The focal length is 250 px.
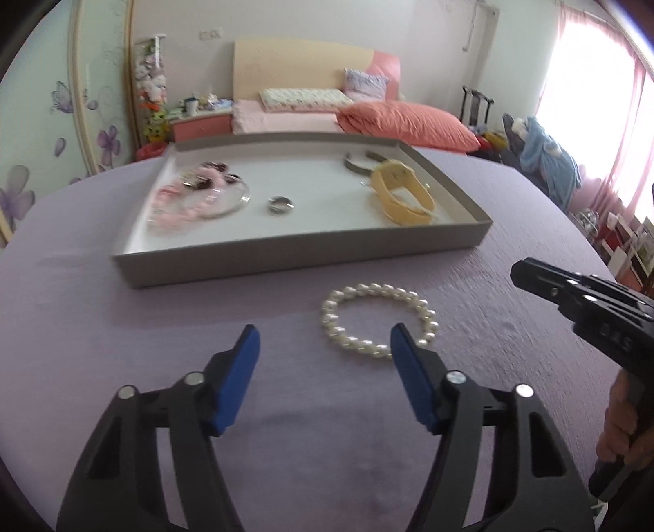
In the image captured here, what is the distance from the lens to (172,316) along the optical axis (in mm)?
142

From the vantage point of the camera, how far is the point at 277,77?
61.62 inches

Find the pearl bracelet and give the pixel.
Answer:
(378, 321)

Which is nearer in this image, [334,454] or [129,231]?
[334,454]

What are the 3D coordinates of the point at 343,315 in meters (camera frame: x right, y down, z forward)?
(0.011, 0.032, 0.162)

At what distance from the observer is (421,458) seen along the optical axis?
0.337 ft

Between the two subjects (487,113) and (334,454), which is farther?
(487,113)

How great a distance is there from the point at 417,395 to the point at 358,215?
183 mm

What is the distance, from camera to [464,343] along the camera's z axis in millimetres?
157

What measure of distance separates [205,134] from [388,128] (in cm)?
130.9

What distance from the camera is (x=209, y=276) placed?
0.16 m

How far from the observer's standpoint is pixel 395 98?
6.343 ft

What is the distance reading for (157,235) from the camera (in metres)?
0.18

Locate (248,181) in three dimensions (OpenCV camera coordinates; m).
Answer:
(-0.085, -0.094, 0.254)

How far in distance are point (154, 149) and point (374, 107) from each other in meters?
1.54

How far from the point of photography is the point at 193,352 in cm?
12.9

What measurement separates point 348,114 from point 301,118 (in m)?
0.32

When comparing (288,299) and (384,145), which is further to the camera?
(384,145)
